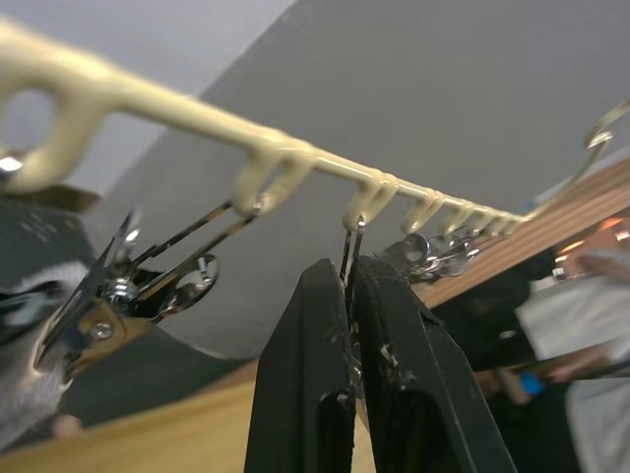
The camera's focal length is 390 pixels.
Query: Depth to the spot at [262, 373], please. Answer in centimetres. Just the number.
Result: 6.6
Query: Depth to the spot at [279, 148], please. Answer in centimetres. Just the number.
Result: 7.8
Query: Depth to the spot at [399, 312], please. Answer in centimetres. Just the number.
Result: 7.1
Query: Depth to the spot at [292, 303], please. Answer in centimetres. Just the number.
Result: 7.8
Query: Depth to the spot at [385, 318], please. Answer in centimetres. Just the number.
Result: 6.9
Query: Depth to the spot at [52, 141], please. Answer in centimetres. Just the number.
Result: 6.9
